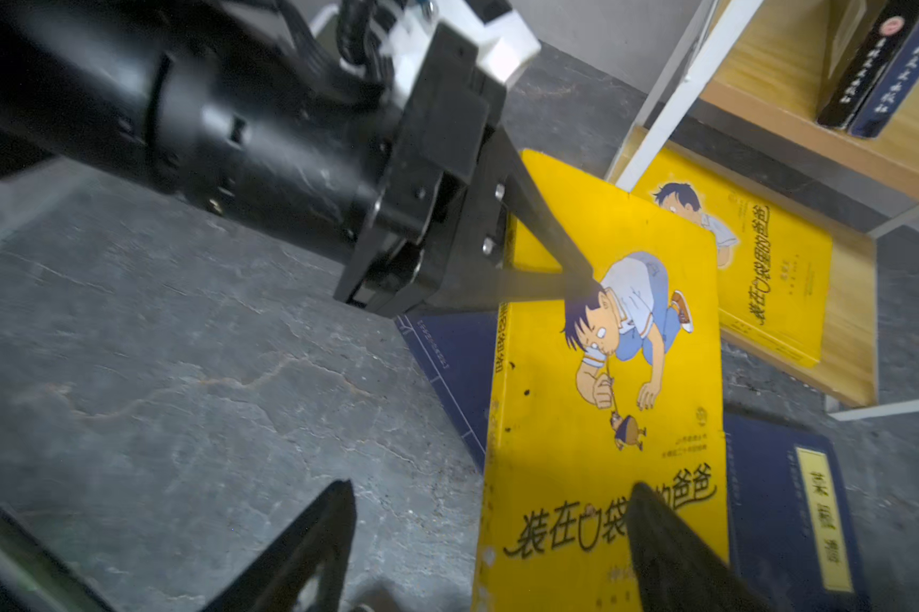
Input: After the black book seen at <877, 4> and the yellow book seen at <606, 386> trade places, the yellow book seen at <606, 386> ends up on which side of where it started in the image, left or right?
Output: right
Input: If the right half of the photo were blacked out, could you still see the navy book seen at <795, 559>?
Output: no
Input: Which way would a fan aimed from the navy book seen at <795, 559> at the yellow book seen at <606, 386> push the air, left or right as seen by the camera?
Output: left
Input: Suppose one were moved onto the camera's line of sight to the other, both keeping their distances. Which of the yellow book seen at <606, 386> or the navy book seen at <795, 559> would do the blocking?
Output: the yellow book
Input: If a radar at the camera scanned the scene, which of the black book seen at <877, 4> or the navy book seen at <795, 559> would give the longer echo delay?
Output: the navy book
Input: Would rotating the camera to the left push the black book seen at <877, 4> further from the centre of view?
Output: yes
